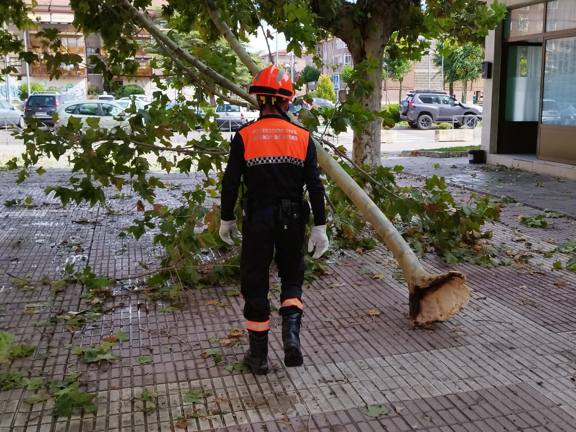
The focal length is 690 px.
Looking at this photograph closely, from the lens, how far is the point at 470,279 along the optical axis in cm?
645

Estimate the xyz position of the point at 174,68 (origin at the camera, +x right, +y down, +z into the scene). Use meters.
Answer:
(-1.22, -1.59, 7.55)

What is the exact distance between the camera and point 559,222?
8.96m

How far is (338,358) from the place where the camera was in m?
4.52

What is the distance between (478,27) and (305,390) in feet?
26.3

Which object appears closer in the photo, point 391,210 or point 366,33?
point 391,210

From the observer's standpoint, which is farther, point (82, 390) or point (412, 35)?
point (412, 35)

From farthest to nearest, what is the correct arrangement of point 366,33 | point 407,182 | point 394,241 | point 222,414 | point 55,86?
point 55,86 → point 407,182 → point 366,33 → point 394,241 → point 222,414

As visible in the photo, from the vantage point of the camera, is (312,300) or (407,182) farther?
(407,182)

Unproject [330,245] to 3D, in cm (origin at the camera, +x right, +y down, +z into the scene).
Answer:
(49, 33, 777)

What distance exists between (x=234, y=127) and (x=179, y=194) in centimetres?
1474

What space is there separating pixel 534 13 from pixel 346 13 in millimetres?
7735

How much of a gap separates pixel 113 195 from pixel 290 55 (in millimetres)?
5372

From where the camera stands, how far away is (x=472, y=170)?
1506 centimetres

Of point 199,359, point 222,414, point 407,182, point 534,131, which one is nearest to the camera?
point 222,414

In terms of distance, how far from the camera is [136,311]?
561cm

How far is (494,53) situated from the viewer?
1628 centimetres

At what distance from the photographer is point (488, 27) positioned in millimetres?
9670

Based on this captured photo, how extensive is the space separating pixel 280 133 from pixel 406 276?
1.72 meters

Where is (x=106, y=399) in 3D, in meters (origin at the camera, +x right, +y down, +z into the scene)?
(-1.01, 1.02, 3.95)

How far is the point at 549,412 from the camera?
3664mm

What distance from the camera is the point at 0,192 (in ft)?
41.6

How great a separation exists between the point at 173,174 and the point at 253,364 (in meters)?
12.1
